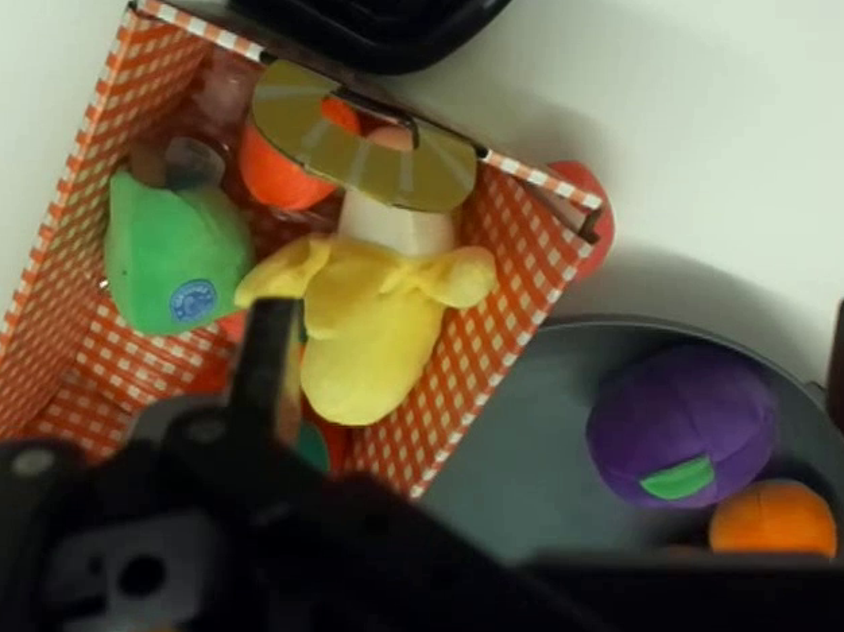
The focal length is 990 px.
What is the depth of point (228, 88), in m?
0.41
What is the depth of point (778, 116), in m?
0.43
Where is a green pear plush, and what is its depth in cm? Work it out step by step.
Location: (177, 247)
Edge pixels: (104, 248), (251, 261)
Apparent span = √((251 − 104)² + (261 − 248)²) = 148 px
Real span ≈ 5.8 cm
Depth = focal length × real span / apparent span = 990 × 5.8 / 148 = 38.8 cm
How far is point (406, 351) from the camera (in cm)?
39.8
